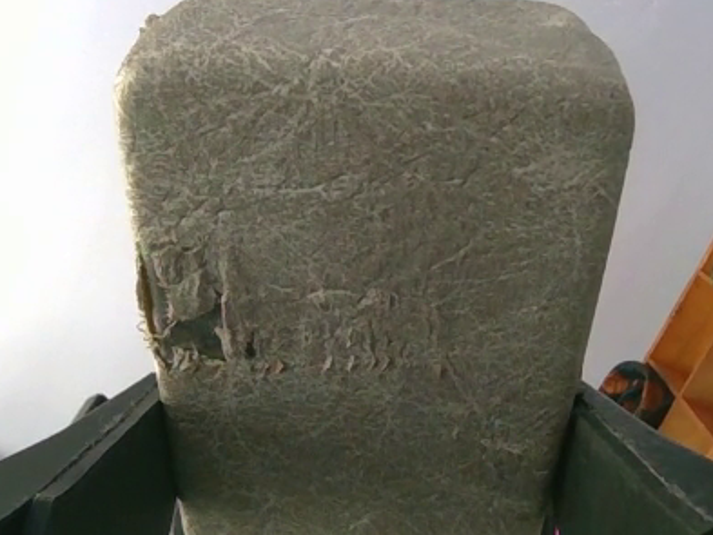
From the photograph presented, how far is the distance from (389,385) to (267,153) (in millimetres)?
39

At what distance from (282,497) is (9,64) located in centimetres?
74.8

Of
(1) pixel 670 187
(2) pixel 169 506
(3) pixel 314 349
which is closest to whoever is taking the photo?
(3) pixel 314 349

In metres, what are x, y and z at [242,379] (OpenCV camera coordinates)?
(-0.017, 0.017, 0.119)

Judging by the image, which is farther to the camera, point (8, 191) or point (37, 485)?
point (8, 191)

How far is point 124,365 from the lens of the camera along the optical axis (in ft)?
2.731

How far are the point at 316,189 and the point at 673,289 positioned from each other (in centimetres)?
70.5

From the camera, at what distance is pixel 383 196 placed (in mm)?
101

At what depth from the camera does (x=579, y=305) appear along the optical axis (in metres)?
0.108

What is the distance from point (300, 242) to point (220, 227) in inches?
0.43

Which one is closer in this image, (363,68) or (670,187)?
(363,68)

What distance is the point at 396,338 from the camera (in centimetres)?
11.2

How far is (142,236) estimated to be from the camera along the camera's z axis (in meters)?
0.109

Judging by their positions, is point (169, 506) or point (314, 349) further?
point (169, 506)

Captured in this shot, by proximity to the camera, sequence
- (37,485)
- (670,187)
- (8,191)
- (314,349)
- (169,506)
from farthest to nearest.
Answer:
(8,191), (670,187), (169,506), (314,349), (37,485)

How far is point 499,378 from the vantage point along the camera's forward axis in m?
0.114

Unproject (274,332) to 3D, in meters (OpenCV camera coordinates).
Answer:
(-0.012, 0.010, 0.114)

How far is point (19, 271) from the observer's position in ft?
2.706

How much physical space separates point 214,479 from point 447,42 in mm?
79

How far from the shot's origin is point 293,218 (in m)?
0.104

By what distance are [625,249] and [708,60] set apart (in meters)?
0.180

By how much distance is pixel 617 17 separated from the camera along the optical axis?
68.2 cm

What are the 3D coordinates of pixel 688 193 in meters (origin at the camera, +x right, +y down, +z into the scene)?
(0.305, -0.068, 0.712)
